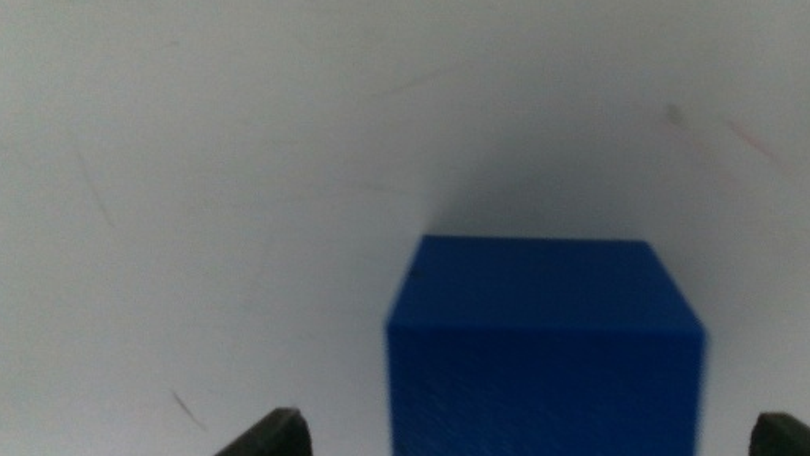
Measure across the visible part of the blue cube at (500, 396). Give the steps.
Physical size ~ 5.7 cm
Edge pixels: (391, 396), (698, 396)
Size in the image = 698 - 391 = 307 px
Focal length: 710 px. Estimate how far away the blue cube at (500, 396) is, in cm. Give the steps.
Depth = focal length * physical size / size in the image = 710 * 5.7 / 307 = 13.2 cm
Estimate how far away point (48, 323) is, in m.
0.173
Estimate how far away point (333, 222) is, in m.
0.165
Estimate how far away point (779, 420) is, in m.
0.113
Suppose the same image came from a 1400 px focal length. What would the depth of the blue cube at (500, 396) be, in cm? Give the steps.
Depth = focal length * physical size / size in the image = 1400 * 5.7 / 307 = 26.0 cm
